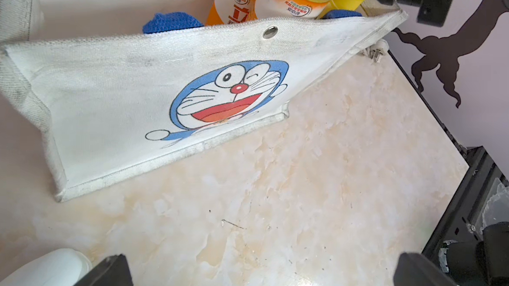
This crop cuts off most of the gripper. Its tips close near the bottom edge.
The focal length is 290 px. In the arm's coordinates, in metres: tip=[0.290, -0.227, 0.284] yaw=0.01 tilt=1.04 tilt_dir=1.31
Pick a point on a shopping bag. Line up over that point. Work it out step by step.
Shopping bag: pixel (110, 93)
Spot straight below the gripper: (156, 281)
Offset right in the picture ≈ -0.066 m
Offset up in the picture ≈ 0.094 m
Picture right, in the arm's axes = (cos(yaw), sin(yaw)) = (cos(0.01), sin(0.01)) = (1.000, 0.010)
Picture up, in the arm's axes = (-sin(yaw), cos(yaw)) = (-0.010, 1.000)
Move = offset right · picture right + offset up · picture up = -0.066 · (1.000, 0.010) + 0.094 · (-0.010, 1.000) = (-0.067, 0.093) m
Goal = tip + move = (0.290, -0.227) + (-0.067, 0.093) = (0.223, -0.134) m
Length of the move = √((-0.067)² + 0.093²) = 0.115 m
Lined up before moving (within 0.02 m)? 0.115 ≥ 0.02, so no
